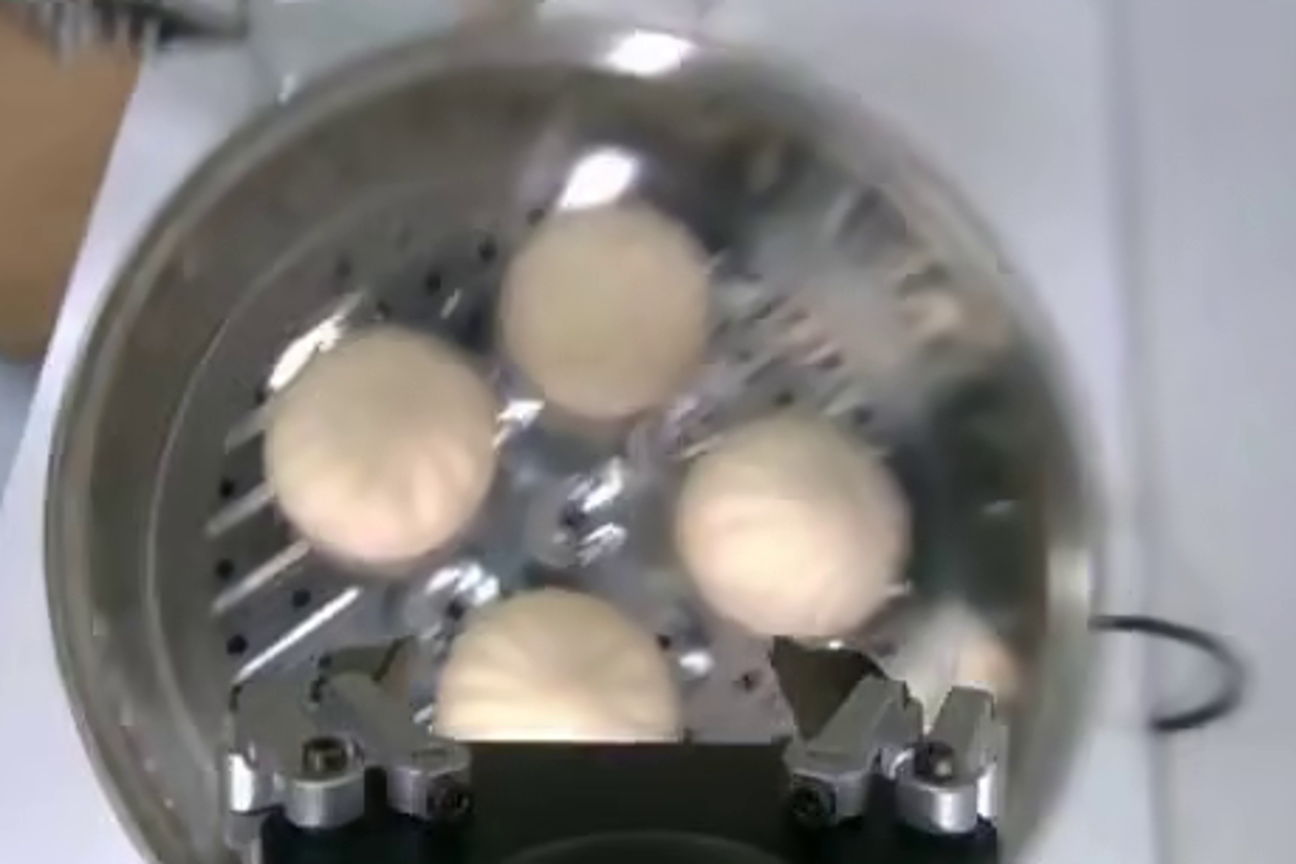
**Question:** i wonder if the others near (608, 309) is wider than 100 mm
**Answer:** no

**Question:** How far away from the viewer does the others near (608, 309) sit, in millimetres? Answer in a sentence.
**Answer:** The others near (608, 309) sits 308 mm from the camera.

